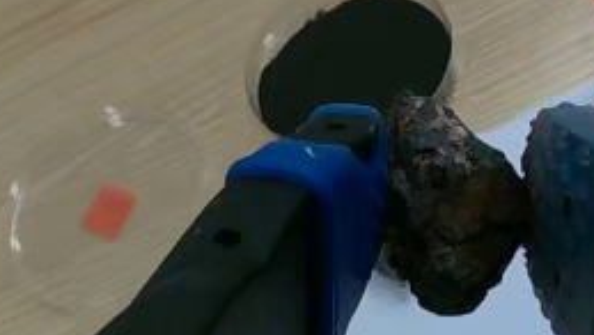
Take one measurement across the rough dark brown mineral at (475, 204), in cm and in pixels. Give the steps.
Actual size ≈ 2.2 cm
Edges: (391, 201), (528, 207)
Size in pixels = sqrt((528 - 391)^2 + (207 - 201)^2) = 137 px
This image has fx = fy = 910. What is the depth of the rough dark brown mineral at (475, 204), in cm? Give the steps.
Distance from the camera = focal length * actual size / size in pixels = 910 * 2.2 / 137 = 14.6 cm
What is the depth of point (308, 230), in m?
0.11
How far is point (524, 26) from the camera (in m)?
0.37
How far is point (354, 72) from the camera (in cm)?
37.4
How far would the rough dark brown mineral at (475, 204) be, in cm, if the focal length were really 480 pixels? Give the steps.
Distance from the camera = focal length * actual size / size in pixels = 480 * 2.2 / 137 = 7.7 cm
